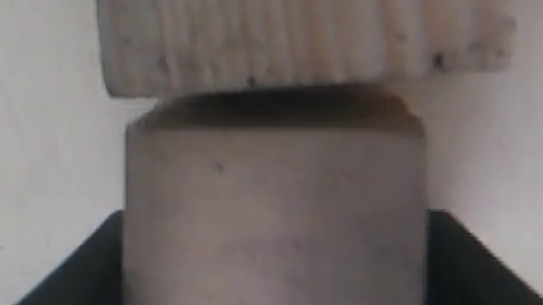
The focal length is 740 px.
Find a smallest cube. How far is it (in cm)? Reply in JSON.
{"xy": [273, 260], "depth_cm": 9.1}
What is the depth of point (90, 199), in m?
0.136
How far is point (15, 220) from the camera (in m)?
0.137
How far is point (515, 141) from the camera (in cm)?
12.9
